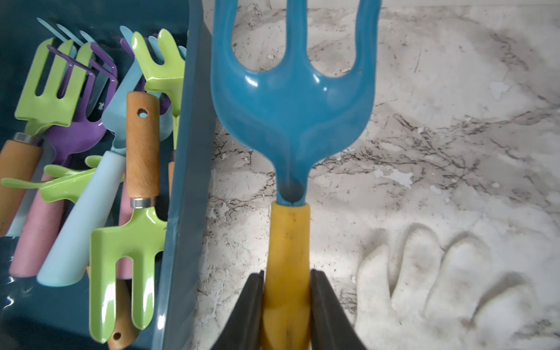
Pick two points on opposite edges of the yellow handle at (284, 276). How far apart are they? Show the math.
Actual size ≈ 1.9 cm
Opposite edges: (265, 276), (309, 277)
Apparent size = √((309 − 265)² + (277 − 276)²) = 44 px
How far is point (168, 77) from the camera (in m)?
0.17
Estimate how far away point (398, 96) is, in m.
0.18
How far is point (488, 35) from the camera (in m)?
0.17
